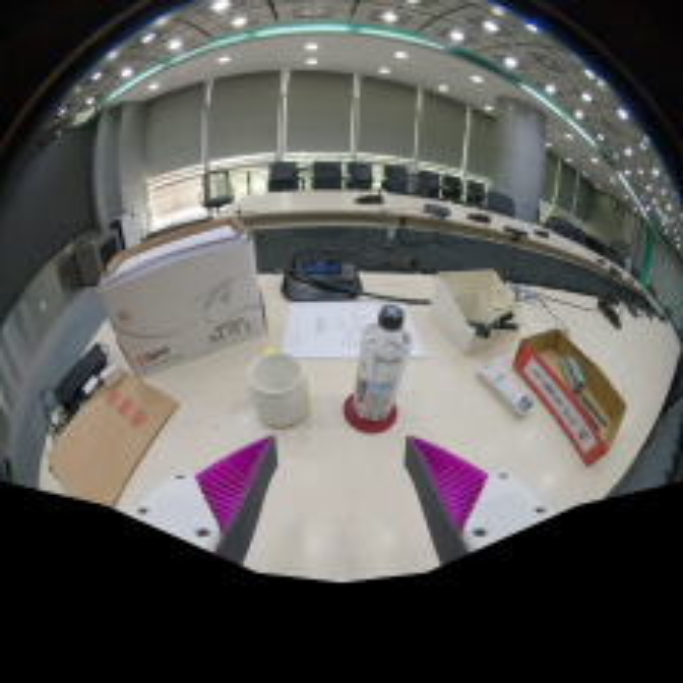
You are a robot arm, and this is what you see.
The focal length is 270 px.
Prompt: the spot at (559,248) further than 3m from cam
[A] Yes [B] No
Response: B

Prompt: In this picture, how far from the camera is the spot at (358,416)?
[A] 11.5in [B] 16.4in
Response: B

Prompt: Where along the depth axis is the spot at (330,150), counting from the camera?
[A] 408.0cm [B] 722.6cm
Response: A

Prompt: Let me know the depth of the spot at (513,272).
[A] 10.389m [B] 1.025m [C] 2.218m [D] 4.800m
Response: C

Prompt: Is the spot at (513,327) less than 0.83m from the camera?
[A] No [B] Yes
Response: B

